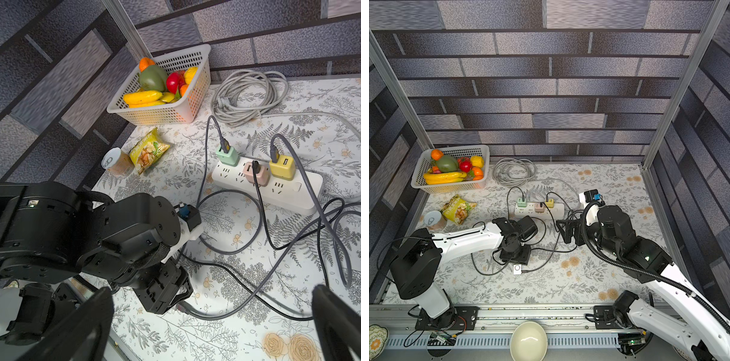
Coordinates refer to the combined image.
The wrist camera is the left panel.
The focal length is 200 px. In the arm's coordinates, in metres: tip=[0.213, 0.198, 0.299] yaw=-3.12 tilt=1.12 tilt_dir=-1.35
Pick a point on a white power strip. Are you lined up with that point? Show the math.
White power strip: at (270, 185)
Spot straight below the gripper: (282, 326)
Offset right in the image ≈ 0.026 m (measured parallel to the ground, though from here the point appears left of the landing spot)
Offset up in the image ≈ 0.217 m
Image right, in the arm's axes = (cos(yaw), sin(yaw)) = (cos(-3.12), sin(-3.12)) = (-1.000, -0.022)
Image up, in the arm's axes = (-sin(yaw), cos(yaw)) = (0.022, -1.000)
Move = offset right · image right + offset up · image up = 0.026 · (-1.000, -0.022) + 0.217 · (0.022, -1.000) = (-0.021, -0.218) m
New position = tip + move = (0.213, 0.198) + (-0.021, -0.218) = (0.192, -0.020) m
Distance to move = √((-0.021)² + (-0.218)²) = 0.219 m
Lined up (within 0.02 m)? 0.219 ≥ 0.02, so no
